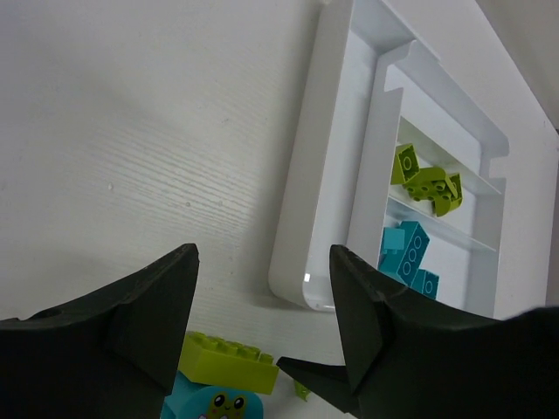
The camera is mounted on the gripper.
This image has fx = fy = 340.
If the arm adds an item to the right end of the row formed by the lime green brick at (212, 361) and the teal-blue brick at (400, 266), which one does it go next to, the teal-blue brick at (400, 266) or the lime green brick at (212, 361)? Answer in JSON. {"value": "the teal-blue brick"}
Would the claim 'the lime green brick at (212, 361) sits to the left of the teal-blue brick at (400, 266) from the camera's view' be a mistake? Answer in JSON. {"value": "no"}
